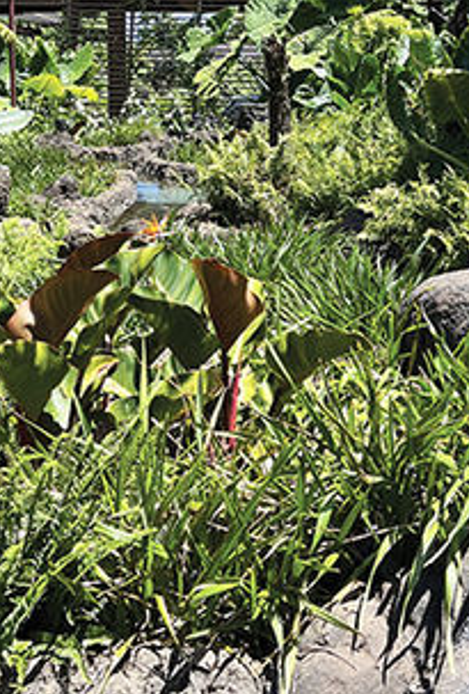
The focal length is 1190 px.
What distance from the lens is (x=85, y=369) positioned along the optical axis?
13.7 feet

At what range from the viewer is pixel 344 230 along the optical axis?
905 cm

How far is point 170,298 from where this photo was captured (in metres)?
4.20

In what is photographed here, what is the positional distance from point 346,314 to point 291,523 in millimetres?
1770

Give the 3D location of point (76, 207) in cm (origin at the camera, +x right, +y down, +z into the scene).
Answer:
(-145, -129, 1096)

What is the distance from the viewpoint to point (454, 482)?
12.5 feet

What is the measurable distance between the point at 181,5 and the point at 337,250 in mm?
13903

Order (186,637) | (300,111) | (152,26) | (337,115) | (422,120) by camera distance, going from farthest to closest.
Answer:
(152,26) > (300,111) > (337,115) > (422,120) > (186,637)

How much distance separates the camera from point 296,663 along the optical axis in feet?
11.8

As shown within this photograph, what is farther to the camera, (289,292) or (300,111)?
(300,111)

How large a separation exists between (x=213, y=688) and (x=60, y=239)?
5615mm

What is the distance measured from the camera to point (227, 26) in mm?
18613

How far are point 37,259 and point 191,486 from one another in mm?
3764

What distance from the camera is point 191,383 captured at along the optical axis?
428cm

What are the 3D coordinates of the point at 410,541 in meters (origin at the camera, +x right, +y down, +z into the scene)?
(0.56, 0.61, 3.85)

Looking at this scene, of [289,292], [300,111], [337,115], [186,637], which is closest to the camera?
[186,637]

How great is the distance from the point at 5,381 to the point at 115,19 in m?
16.8

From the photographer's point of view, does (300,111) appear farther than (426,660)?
Yes

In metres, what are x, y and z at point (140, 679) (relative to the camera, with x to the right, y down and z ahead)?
(-0.26, 0.90, 3.44)

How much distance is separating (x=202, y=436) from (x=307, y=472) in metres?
0.37

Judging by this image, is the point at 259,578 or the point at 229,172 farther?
the point at 229,172

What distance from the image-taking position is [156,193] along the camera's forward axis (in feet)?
40.1

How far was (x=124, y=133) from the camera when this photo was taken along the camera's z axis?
16858mm
